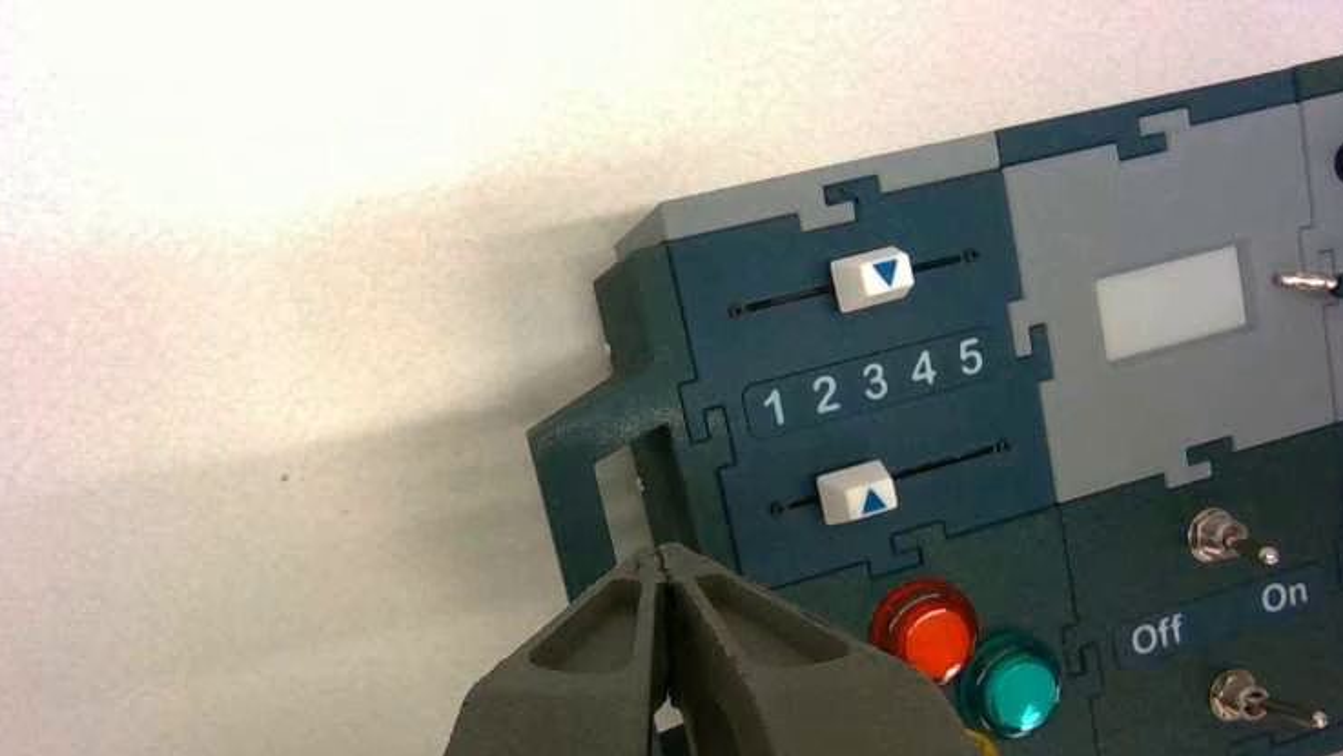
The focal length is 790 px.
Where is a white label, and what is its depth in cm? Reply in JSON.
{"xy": [1172, 303], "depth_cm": 23.7}
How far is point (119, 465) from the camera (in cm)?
27.6
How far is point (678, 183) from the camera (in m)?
0.298
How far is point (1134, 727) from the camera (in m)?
0.248
